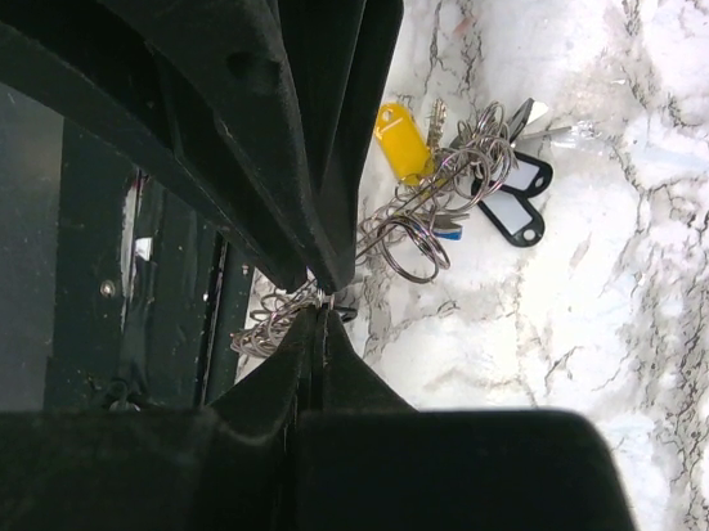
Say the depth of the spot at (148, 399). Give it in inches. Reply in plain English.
Maybe 14.4 inches.
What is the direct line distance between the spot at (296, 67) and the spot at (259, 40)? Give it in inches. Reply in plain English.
roughly 1.4 inches
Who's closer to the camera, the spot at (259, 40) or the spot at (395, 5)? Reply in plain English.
The spot at (259, 40) is closer.
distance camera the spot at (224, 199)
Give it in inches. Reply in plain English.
About 4.4 inches from the camera.
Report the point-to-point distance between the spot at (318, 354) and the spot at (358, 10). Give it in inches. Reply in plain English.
roughly 2.9 inches
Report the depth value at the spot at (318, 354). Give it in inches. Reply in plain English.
Estimated at 4.2 inches.
